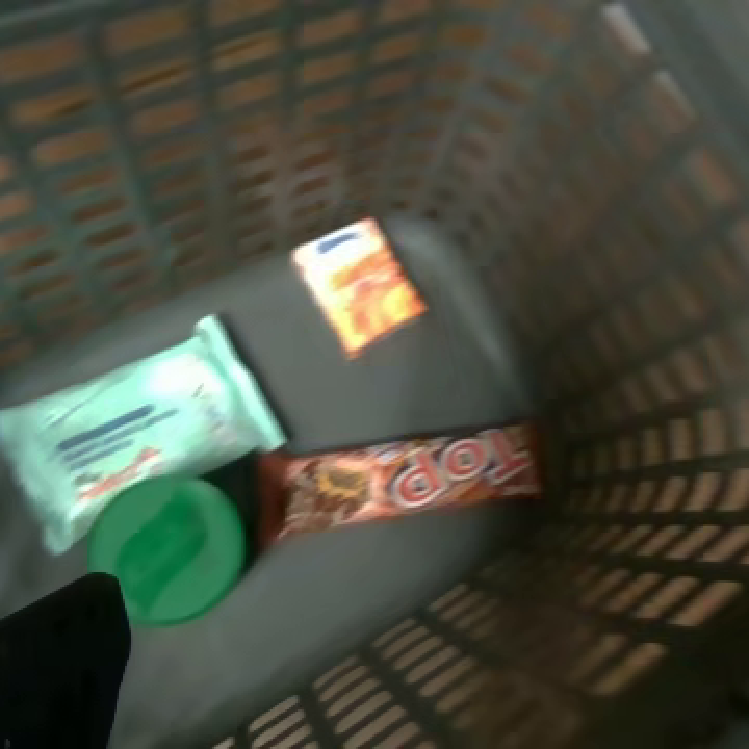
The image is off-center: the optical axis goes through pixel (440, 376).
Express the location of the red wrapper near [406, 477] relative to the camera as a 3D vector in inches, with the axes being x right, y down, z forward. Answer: (-0.8, 2.4, 15.9)
